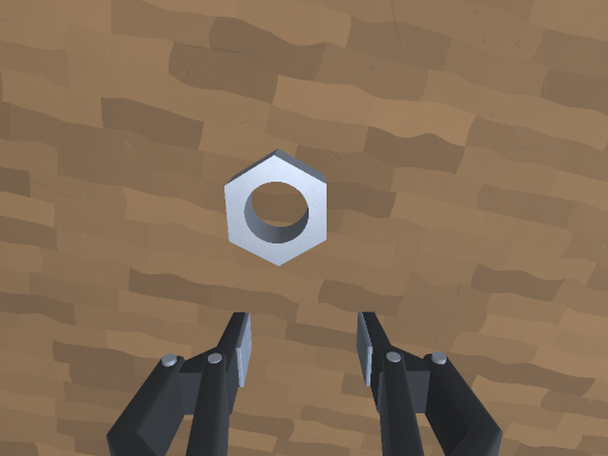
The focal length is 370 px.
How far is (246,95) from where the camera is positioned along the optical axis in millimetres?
148

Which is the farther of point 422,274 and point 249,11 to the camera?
point 422,274

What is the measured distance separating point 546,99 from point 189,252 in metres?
0.164

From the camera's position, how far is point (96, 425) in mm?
203

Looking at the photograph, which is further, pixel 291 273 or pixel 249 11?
pixel 291 273

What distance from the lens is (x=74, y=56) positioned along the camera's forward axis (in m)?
0.143

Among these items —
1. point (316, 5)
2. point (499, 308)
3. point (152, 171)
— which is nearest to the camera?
point (316, 5)

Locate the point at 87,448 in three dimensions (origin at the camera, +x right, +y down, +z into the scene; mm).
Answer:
(-122, 124, 209)

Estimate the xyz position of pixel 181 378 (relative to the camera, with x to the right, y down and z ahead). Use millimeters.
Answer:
(-40, 49, 120)

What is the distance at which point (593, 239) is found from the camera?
167 millimetres

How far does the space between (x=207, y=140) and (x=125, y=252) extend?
65mm

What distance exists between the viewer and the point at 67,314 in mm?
180

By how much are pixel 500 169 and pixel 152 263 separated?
160 millimetres

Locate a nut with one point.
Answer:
[264, 233]

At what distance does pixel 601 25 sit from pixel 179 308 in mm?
211

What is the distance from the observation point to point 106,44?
14.2 centimetres

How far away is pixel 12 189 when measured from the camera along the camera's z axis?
16.0 centimetres

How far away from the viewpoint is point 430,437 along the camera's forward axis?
8.10 inches
